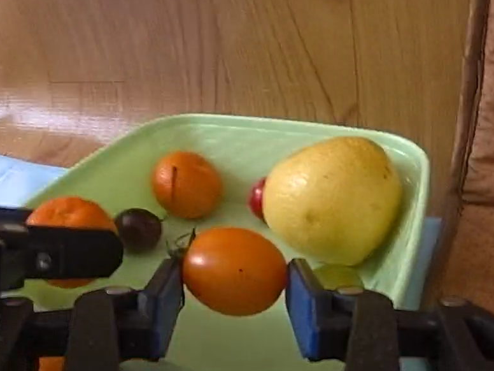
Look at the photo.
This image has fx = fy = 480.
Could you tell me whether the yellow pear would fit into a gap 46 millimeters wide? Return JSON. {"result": false}
